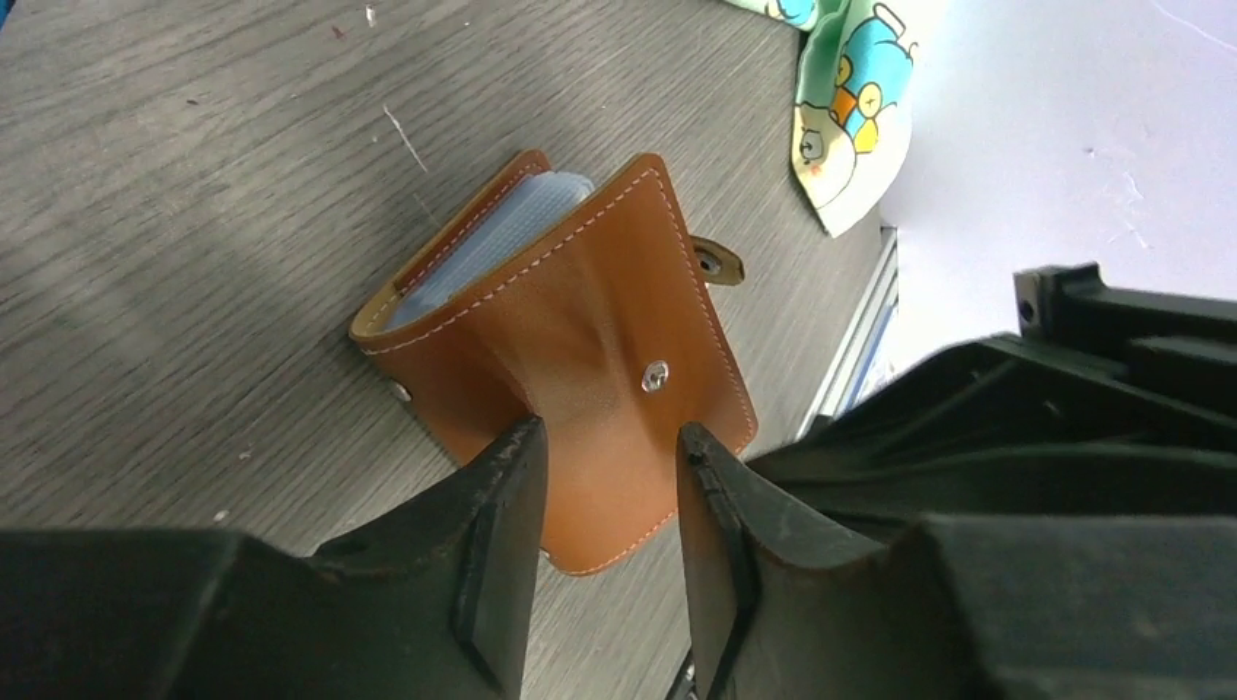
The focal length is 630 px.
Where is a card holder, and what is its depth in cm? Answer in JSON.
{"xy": [534, 320], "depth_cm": 13.1}
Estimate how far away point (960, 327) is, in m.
0.576
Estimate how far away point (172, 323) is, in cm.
10.6
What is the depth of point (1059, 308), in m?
0.155
